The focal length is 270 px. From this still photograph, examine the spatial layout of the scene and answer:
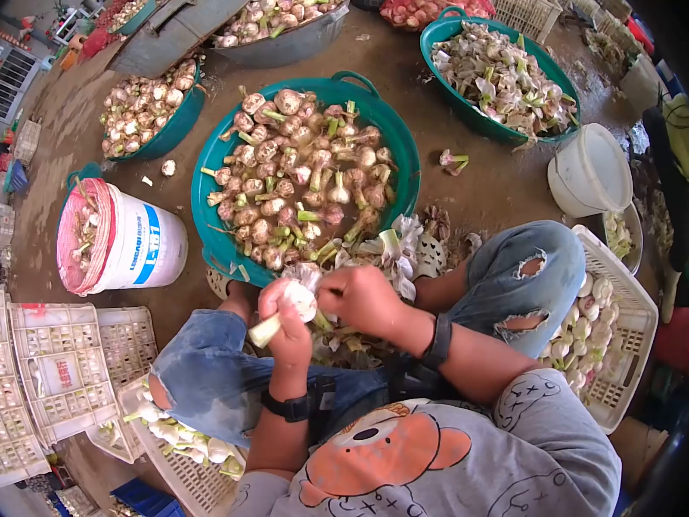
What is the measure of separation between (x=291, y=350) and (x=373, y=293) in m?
0.119

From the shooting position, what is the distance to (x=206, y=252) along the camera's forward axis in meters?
0.546

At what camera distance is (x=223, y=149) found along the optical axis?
61.8 centimetres

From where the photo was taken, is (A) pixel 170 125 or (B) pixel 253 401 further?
(A) pixel 170 125

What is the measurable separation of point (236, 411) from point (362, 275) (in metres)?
0.277

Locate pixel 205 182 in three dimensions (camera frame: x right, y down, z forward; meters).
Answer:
(-0.359, -0.202, 0.605)

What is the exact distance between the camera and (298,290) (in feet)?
1.014

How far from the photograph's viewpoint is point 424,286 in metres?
0.556

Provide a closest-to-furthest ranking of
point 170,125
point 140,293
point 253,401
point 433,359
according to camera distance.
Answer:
1. point 433,359
2. point 253,401
3. point 170,125
4. point 140,293

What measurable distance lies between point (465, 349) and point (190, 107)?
0.984m

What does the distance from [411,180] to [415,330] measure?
1.189 feet

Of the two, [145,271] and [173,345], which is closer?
[173,345]

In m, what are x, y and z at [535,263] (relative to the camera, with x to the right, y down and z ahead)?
(0.254, 0.006, 0.284)

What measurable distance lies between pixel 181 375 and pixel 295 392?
0.176 metres

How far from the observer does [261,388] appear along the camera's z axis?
36.1cm

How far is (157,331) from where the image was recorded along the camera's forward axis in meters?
0.767

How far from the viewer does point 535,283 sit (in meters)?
0.289

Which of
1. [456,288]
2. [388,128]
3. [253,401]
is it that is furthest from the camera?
[388,128]

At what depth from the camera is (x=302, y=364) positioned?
1.029ft

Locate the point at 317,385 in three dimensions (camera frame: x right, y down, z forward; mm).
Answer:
(-35, 182, 347)

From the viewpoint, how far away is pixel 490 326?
1.121 ft

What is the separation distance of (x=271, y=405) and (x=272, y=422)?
0.025 m
